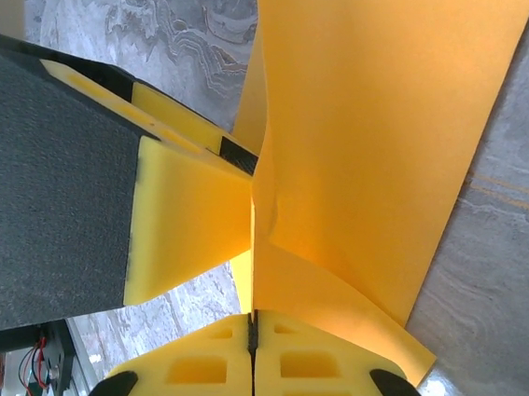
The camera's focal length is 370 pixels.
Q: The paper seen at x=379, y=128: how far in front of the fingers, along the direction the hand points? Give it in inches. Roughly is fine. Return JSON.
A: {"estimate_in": 1}
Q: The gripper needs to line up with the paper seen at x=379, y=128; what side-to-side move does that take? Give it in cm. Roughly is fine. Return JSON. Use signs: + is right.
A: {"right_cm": 4}
